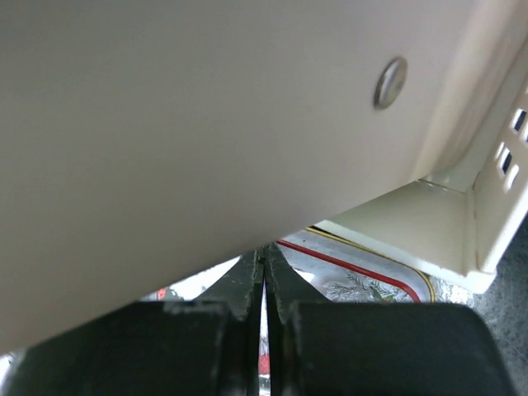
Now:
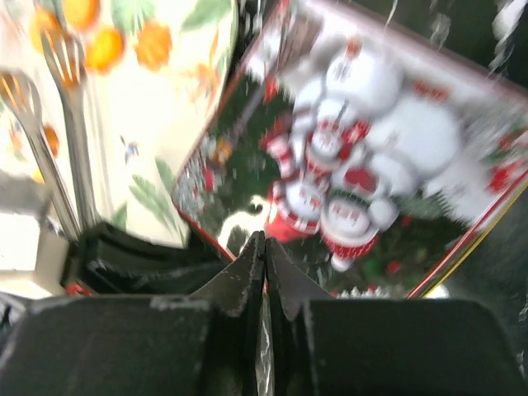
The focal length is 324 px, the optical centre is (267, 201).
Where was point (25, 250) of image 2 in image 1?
out of view
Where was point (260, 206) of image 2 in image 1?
out of view
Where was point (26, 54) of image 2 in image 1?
out of view
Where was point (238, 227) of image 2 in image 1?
out of view
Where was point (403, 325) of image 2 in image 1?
on the gripper
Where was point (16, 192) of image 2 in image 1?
out of view
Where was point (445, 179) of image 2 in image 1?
out of view
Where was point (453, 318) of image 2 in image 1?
on the gripper
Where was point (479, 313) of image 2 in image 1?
on the gripper
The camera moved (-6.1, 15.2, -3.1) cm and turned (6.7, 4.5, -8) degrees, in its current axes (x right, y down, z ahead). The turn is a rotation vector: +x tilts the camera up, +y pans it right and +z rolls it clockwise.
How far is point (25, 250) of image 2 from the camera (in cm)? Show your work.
Same point in image 1: out of view, so can't triangulate
Estimated depth ≈ 17.1 cm
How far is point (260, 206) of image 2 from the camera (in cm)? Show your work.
Same point in image 1: out of view, so can't triangulate
Estimated depth ≈ 21.2 cm
